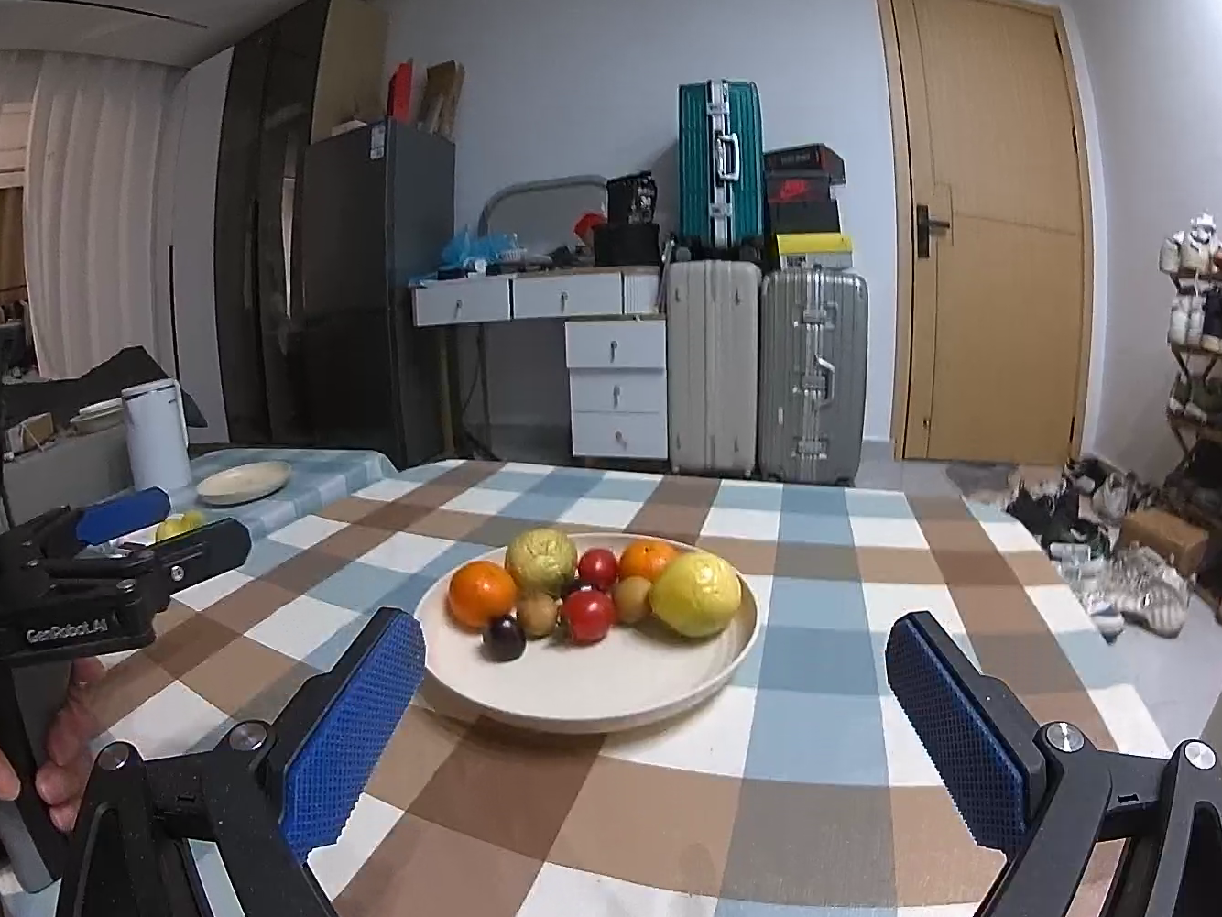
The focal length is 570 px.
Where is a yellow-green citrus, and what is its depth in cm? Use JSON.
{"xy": [696, 594], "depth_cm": 35.9}
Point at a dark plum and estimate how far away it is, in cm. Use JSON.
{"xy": [504, 637], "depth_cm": 34.7}
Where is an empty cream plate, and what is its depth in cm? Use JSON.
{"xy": [245, 481], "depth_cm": 97.3}
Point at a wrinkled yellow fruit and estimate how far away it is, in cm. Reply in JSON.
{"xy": [540, 559], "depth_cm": 40.8}
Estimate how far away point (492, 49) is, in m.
2.44
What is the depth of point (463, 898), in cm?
17.7
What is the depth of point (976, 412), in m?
2.55
